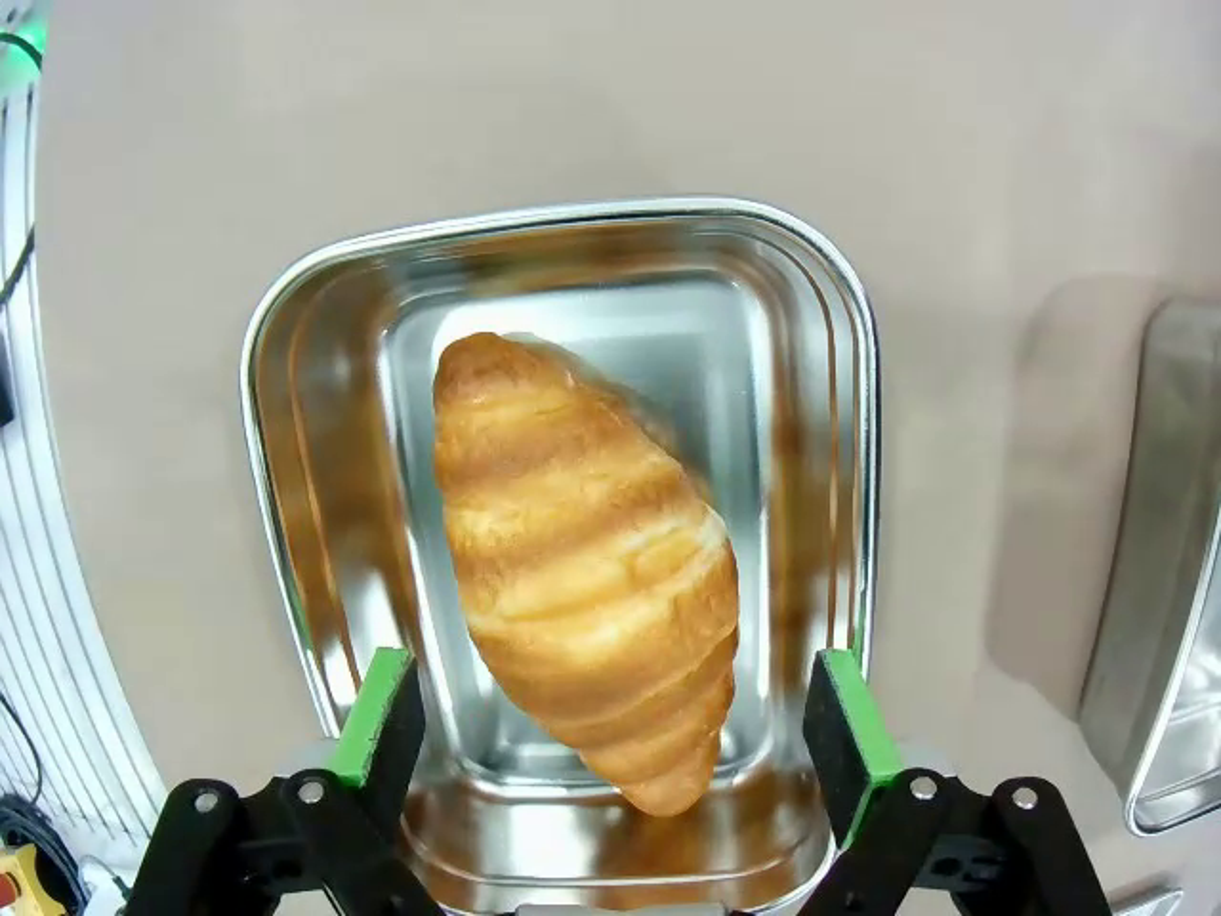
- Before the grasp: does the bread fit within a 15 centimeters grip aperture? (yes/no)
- Yes.
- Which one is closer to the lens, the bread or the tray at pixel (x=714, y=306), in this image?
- The bread.
